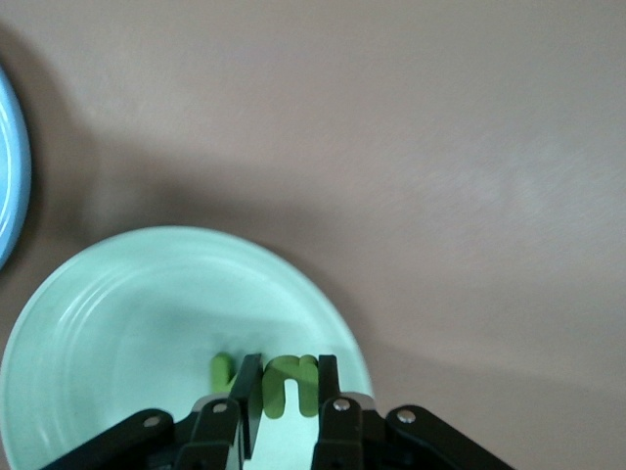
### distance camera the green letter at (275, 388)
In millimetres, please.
About 146 mm from the camera.

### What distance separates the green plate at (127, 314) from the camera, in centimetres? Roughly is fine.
Maybe 22 cm.

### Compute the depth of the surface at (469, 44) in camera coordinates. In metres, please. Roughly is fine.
Estimated at 0.20 m.

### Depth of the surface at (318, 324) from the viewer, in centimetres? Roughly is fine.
It's roughly 20 cm from the lens.

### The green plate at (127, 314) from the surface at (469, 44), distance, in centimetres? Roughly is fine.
Best guess: 24 cm.

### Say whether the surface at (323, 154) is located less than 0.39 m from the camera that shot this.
yes

